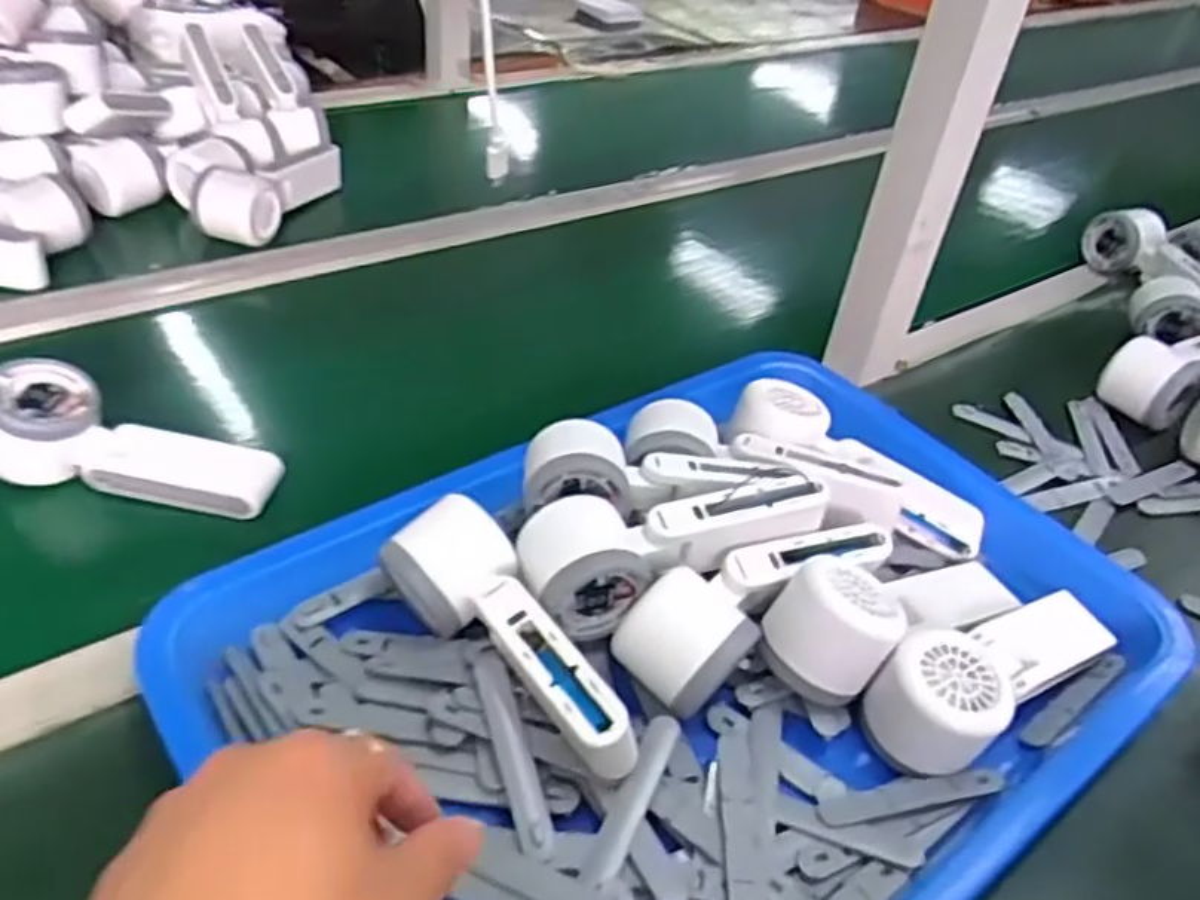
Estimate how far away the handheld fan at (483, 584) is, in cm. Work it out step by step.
Endpoints: (415, 516), (616, 783)
Physical span ~ 15.9 cm
Apparent span = sqrt((616 - 415)**2 + (783 - 516)**2) = 334 px
Focal length ~ 890 px
Depth = focal length * physical span / apparent span = 890 * 15.9 / 334 = 42.4 cm
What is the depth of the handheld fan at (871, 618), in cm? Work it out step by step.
Endpoints: (778, 678), (977, 563)
Physical span ~ 12.1 cm
Apparent span = sqrt((977 - 778)**2 + (678 - 563)**2) = 230 px
Depth = focal length * physical span / apparent span = 890 * 12.1 / 230 = 46.8 cm
